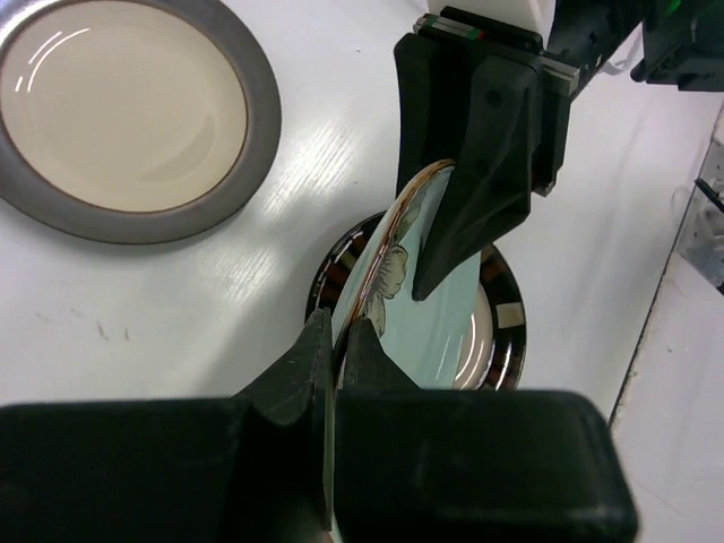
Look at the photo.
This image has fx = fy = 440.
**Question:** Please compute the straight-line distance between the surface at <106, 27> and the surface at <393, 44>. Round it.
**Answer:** 26cm

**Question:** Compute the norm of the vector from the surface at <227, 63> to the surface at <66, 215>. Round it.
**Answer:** 18cm

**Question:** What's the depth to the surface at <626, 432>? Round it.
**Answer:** 50cm

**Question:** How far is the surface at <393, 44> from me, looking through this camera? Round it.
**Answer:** 45cm

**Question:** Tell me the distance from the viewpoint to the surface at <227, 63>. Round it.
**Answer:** 37cm

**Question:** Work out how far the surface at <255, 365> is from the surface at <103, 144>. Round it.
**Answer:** 21cm

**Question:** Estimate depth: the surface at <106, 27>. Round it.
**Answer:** 35cm

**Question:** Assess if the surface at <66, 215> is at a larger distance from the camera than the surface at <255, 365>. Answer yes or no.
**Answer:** No

